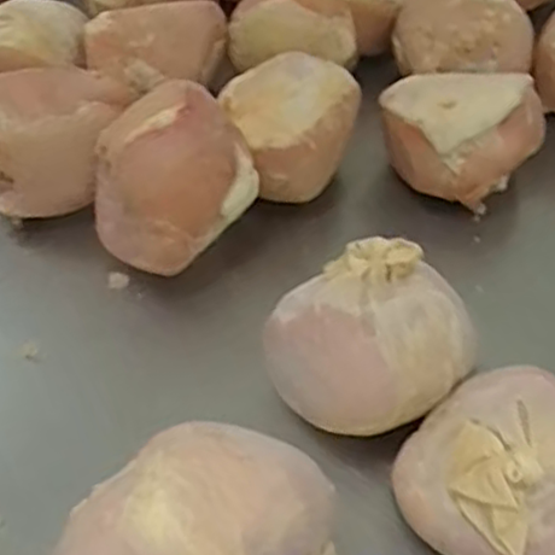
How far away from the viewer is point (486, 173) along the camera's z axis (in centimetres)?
66.0

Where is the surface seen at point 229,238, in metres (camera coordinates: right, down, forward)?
(-0.038, -0.031, 0.660)

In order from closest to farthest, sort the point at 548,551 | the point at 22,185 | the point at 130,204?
the point at 548,551, the point at 130,204, the point at 22,185

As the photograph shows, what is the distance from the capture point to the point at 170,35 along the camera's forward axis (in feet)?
2.31

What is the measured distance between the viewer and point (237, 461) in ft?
1.34

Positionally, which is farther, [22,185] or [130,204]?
[22,185]

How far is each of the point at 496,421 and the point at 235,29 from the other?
1.460ft

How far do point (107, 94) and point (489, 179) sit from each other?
0.31 metres

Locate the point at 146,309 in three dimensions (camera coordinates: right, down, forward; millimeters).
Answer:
(-98, 24, 631)

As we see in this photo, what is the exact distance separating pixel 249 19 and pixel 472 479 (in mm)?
461

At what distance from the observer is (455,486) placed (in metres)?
0.46

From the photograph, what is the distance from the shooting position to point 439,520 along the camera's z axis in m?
0.47

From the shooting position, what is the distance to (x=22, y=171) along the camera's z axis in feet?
2.06

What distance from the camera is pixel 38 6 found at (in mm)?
778

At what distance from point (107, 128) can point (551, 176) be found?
421 mm

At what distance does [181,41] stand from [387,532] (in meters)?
0.43

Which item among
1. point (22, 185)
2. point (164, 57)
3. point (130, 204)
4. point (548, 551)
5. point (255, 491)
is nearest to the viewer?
point (255, 491)

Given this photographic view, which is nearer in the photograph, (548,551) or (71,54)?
(548,551)

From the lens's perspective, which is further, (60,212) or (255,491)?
(60,212)

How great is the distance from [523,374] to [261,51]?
39.0 centimetres

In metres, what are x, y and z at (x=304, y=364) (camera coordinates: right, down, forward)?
(0.016, 0.052, 0.505)

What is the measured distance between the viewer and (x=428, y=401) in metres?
0.52

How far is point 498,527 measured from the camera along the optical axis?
43.8cm
